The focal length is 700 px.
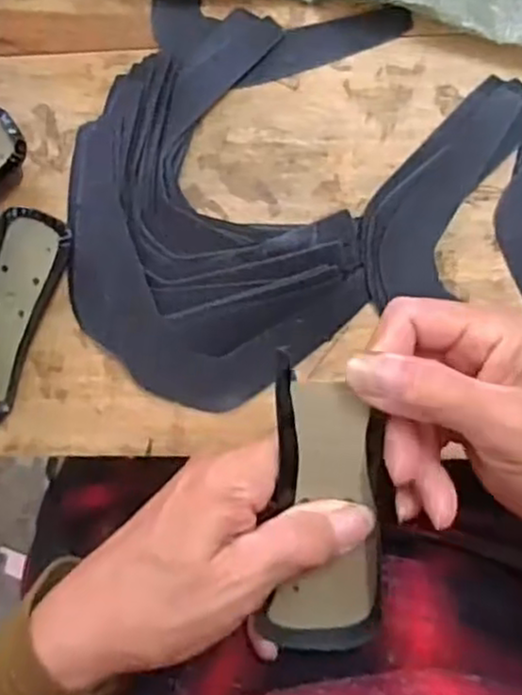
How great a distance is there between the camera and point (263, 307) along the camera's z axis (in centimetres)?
38.3

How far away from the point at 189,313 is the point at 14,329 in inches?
3.94

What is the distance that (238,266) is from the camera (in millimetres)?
380

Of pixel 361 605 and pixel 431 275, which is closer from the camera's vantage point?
pixel 361 605

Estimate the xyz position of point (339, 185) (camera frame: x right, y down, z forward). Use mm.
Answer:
(44, -94, 388)

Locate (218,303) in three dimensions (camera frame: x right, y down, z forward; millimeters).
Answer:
(-24, -26, 382)

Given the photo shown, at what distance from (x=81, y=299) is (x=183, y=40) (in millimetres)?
162

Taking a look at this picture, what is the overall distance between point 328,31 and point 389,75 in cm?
4.4

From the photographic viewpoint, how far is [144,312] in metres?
0.385

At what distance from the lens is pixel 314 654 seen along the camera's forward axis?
0.310 meters

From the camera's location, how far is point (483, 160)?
1.248 ft

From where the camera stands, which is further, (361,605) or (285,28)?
(285,28)

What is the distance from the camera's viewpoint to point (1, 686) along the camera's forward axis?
26.9 cm

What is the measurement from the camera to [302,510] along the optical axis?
0.941 ft

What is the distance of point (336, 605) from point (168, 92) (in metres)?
0.272

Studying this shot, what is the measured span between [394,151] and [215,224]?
0.109 metres

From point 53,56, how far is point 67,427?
0.710 feet

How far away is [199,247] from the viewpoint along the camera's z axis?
1.253ft

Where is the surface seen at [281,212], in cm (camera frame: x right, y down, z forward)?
(1.1, -7.8, 39.0)

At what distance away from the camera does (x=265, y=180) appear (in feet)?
1.265
